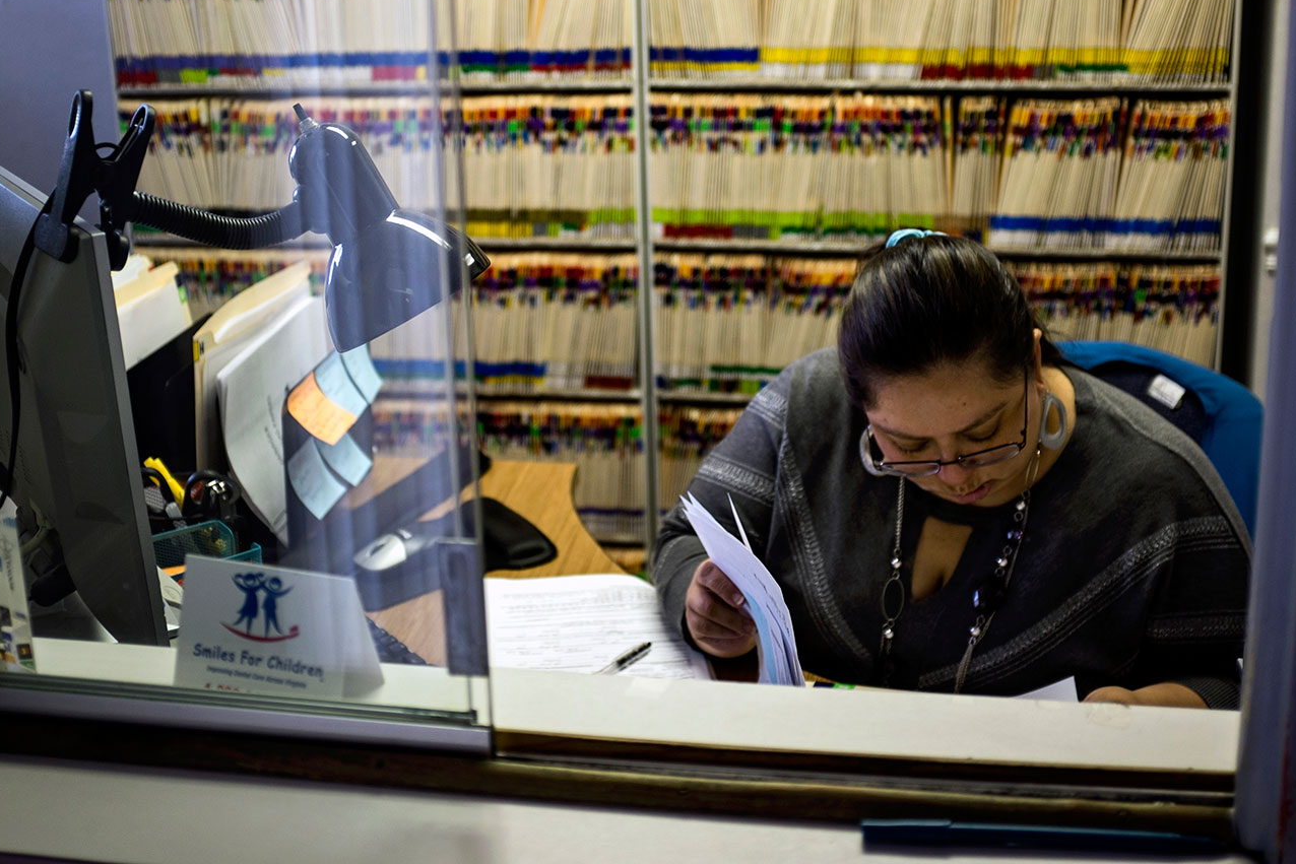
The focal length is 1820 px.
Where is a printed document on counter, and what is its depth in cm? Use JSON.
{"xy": [584, 625], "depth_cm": 172.3}
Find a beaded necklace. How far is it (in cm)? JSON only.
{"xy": [978, 597], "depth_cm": 168.7}
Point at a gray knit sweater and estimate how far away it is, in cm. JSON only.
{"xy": [1073, 570], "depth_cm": 166.3}
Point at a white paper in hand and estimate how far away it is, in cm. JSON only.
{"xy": [753, 592], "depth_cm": 140.2}
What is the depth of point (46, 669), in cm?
110.5
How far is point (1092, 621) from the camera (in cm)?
165.3
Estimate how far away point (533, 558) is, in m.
1.925
